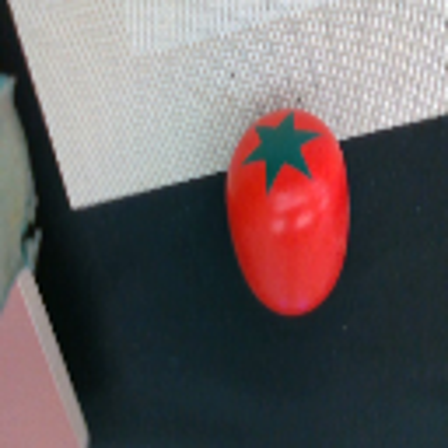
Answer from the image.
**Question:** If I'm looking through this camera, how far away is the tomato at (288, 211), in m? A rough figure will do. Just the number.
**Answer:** 0.16

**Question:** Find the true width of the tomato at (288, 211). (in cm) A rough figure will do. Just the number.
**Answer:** 5

